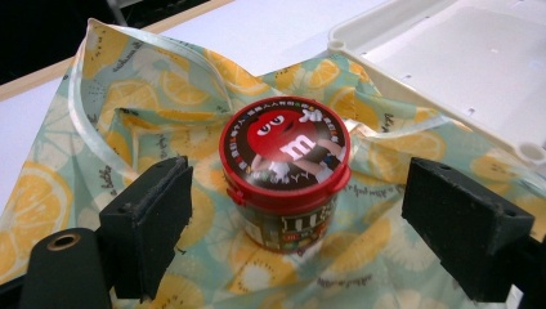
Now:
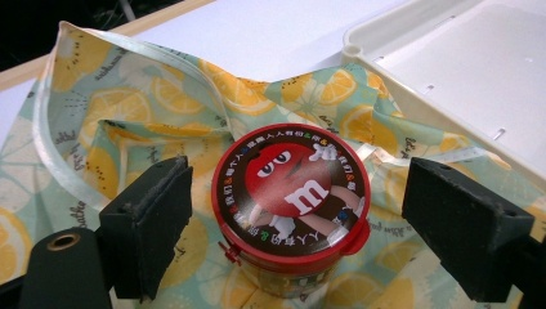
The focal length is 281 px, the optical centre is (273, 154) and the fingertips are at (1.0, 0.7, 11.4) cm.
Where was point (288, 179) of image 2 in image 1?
[282, 135]
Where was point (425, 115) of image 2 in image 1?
[402, 95]
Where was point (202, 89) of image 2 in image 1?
[206, 76]
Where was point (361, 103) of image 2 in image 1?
[344, 85]
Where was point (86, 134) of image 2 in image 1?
[104, 121]
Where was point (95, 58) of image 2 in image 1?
[114, 52]
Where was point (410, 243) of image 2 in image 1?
[391, 202]
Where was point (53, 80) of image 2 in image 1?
[83, 65]
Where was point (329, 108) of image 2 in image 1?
[317, 92]
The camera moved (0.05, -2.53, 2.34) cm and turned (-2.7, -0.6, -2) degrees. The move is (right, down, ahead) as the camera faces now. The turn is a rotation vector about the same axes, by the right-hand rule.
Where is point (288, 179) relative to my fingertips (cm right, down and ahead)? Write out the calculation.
In image 1: (282, 135)
Lens distortion: small
Corrected for the turn = (282, 135) rotated by (2.7, 0.6, 2) degrees = (286, 122)
Disparity in y = 122 - 179 = -57 px
Pixels from centre = 122 - 154 = -32 px
Depth = (focal length * move down - pixels from centre * move ahead) / disparity = (281 * (-2.53) - (-32) * 2.34) / (-57) = (-710.93 - (-74.88)) / (-57) = -636.05 / (-57) = 11.2 cm
Right of the camera = (x - centre x) * depth / focal length = (288 - 273) * 11.2 / 281 = 0.6 cm
Down from the camera = (y - centre y) * depth / focal length = (179 - 154) * 11.2 / 281 = 1.0 cm
From the fingertips = (right, down, depth) - fingertips = (0.6, 1.0, 11.2) - (1.0, 0.7, 11.4) = (-0.4, 0.3, -0.2) cm
Would the fingertips close on that exact spot? yes
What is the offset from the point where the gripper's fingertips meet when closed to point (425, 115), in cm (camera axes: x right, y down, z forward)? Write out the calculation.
In image 1: (402, 95)
Lens distortion: small
Corrected for the turn = (402, 95) rotated by (2.7, 0.6, 2) degrees = (409, 85)
Disparity in y = 85 - 115 = -30 px
Pixels from centre = 85 - 154 = -69 px
Depth = (focal length * move down - pixels from centre * move ahead) / disparity = (281 * (-2.53) - (-69) * 2.34) / (-30) = (-710.93 - (-161.46)) / (-30) = -549.47 / (-30) = 18.3 cm
Right of the camera = (x - centre x) * depth / focal length = (425 - 273) * 18.3 / 281 = 9.9 cm
Down from the camera = (y - centre y) * depth / focal length = (115 - 154) * 18.3 / 281 = -2.5 cm
From the fingertips = (right, down, depth) - fingertips = (9.9, -2.5, 18.3) - (1.0, 0.7, 11.4) = (8.9, -3.2, 6.9) cm
Would the fingertips close on that exact spot? no
